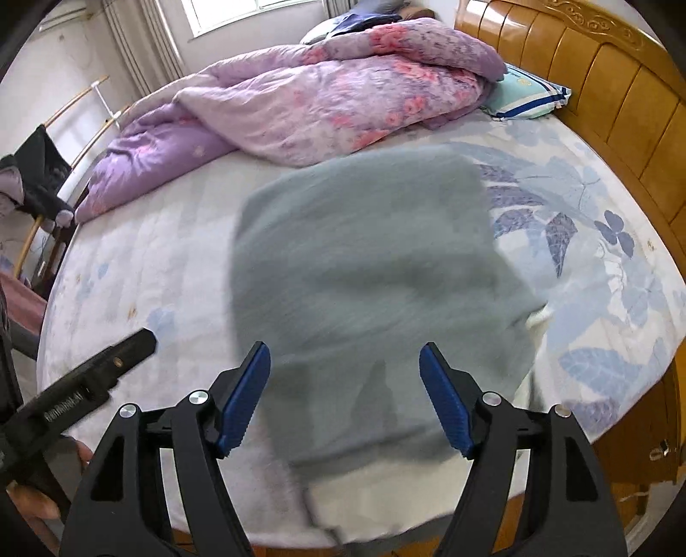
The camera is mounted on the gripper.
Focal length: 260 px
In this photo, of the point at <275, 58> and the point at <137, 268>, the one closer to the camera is the point at <137, 268>.
